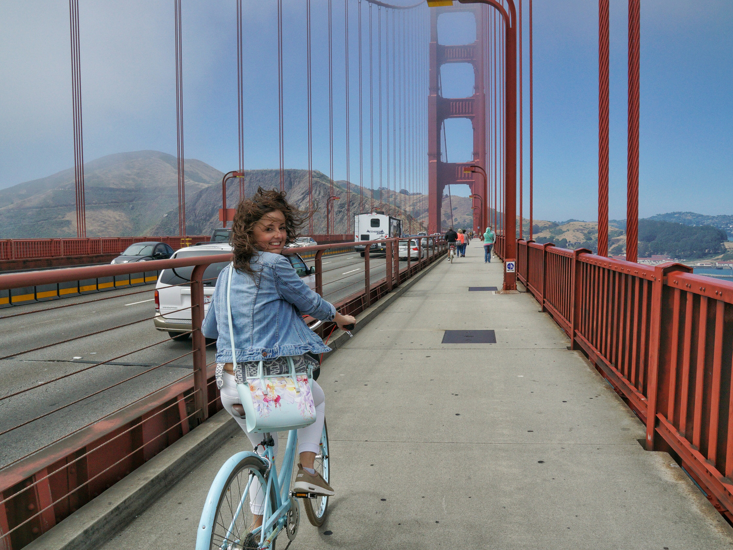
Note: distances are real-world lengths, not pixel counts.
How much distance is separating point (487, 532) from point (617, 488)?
826 millimetres

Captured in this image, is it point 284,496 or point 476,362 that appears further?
point 476,362

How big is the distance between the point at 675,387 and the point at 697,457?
1.47 ft

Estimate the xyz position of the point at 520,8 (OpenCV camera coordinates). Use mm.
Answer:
(4286, -7415, 17767)

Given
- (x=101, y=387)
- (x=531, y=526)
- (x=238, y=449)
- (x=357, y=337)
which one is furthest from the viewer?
(x=357, y=337)

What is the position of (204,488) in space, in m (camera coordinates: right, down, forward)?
(-0.81, 1.07, 3.20)

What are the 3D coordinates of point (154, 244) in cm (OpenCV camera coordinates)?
(-712, -102, 2158)

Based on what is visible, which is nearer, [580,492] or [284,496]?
[284,496]

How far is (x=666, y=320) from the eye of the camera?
136 inches

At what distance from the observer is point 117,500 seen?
2.84 meters

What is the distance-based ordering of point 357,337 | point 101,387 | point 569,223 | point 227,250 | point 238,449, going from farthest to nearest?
1. point 569,223
2. point 227,250
3. point 357,337
4. point 101,387
5. point 238,449

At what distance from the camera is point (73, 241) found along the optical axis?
89.4 feet

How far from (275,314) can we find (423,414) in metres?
2.45

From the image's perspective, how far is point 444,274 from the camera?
62.9 ft

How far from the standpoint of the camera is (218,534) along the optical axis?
1.96m

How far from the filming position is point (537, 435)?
3.94 m

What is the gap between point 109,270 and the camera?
10.7ft

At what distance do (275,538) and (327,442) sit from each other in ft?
2.00

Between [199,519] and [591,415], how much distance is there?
2673 millimetres

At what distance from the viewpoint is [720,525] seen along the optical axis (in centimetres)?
268

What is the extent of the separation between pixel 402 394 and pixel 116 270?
2526 millimetres

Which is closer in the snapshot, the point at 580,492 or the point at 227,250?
the point at 580,492

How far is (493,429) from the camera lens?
4.06 metres
